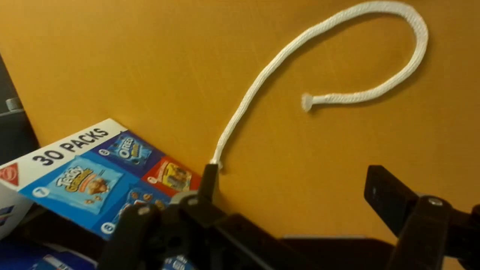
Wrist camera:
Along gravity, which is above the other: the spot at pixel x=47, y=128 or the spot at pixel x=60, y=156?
The spot at pixel x=60, y=156.

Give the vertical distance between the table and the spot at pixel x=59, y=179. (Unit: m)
Roughly 0.197 m.

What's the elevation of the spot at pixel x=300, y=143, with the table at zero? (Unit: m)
Roughly 0.000 m.

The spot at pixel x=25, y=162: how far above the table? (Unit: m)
Roughly 0.197 m.

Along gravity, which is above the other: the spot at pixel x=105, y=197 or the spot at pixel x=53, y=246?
The spot at pixel x=105, y=197.

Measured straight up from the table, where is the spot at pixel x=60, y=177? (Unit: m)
Roughly 0.193 m.

